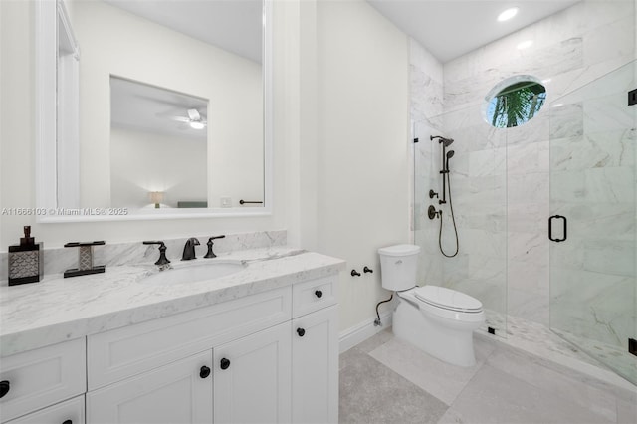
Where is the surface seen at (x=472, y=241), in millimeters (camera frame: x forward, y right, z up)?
(2564, 1628, -311)

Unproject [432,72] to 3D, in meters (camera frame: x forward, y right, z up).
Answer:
(2.70, 1.27, 1.56)

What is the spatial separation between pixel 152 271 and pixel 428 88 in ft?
9.68

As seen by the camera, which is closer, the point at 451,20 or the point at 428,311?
the point at 428,311

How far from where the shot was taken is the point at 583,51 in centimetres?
201

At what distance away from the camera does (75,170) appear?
1045mm

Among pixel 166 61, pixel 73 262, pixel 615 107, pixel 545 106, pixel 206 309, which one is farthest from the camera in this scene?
pixel 545 106

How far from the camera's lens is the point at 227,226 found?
4.62 feet

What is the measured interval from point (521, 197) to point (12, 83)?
3.44 meters

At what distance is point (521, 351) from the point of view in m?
1.84

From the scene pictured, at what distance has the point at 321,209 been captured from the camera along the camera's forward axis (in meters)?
1.75

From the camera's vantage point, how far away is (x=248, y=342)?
87cm

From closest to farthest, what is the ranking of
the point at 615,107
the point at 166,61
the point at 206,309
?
1. the point at 206,309
2. the point at 166,61
3. the point at 615,107

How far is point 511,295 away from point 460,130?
174cm

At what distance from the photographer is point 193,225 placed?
131 centimetres

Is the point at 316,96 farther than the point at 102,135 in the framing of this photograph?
Yes

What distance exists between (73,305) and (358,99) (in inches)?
79.2

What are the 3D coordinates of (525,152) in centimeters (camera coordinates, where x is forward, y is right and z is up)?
(231, 197, 56)

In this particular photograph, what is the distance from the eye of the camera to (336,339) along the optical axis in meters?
1.13

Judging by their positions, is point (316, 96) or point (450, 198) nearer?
point (316, 96)

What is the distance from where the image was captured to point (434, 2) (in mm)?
2010

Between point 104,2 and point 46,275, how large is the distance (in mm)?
1200

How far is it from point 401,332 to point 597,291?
1410 mm
